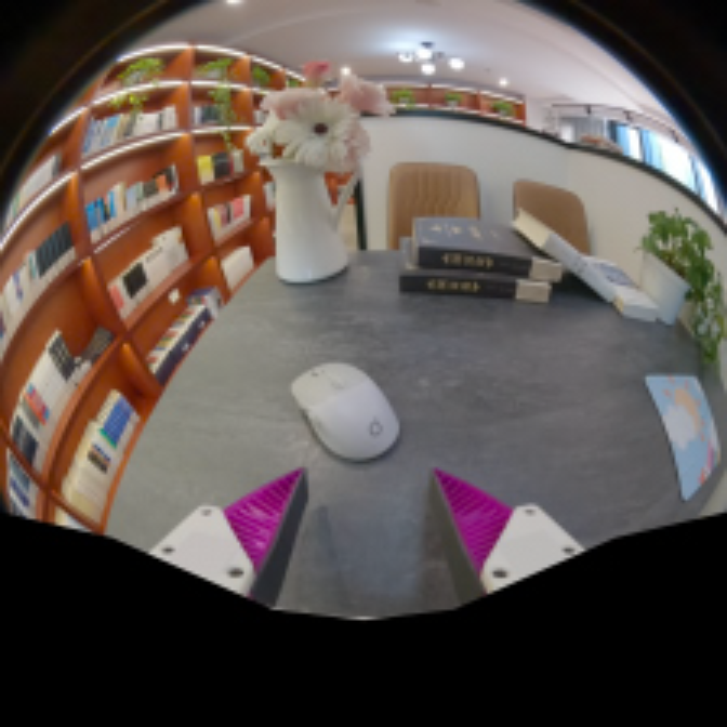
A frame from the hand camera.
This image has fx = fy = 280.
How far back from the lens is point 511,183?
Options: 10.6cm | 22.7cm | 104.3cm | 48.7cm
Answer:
104.3cm
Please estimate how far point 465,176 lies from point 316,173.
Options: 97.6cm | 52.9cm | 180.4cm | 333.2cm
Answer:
97.6cm
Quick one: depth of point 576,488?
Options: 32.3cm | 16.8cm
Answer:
16.8cm
